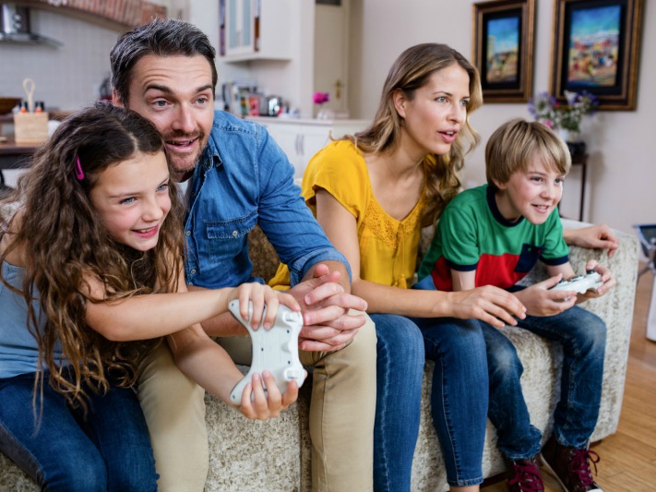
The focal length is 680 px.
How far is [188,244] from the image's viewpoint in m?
1.50

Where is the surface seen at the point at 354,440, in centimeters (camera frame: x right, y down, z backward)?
(5, 38, -133)

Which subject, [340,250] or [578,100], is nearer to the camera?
[340,250]

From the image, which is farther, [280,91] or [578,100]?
[280,91]

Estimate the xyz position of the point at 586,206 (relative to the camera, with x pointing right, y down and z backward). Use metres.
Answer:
(1.74, -0.27, -4.58)

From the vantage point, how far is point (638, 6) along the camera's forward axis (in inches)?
158

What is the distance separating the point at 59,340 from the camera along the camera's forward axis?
47.8 inches

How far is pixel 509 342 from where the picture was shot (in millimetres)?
1673

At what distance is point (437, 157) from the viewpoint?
6.15 feet

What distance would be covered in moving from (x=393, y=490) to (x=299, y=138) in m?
4.39

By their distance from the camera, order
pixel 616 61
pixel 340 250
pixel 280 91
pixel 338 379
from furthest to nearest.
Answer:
1. pixel 280 91
2. pixel 616 61
3. pixel 340 250
4. pixel 338 379

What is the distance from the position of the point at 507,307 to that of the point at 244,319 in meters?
0.67

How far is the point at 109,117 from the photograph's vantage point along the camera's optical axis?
3.95ft

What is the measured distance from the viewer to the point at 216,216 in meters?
1.51

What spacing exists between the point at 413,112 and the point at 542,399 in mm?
832

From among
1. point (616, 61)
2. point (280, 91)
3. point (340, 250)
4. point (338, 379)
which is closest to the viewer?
point (338, 379)

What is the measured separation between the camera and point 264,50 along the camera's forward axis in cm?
605

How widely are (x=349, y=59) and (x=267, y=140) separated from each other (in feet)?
17.9

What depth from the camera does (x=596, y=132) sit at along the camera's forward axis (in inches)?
175

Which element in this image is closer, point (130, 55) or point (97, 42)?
point (130, 55)

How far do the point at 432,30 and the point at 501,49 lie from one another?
85cm

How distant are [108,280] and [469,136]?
42.9 inches

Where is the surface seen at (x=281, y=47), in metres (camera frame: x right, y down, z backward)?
(-0.42, -1.79, -6.12)
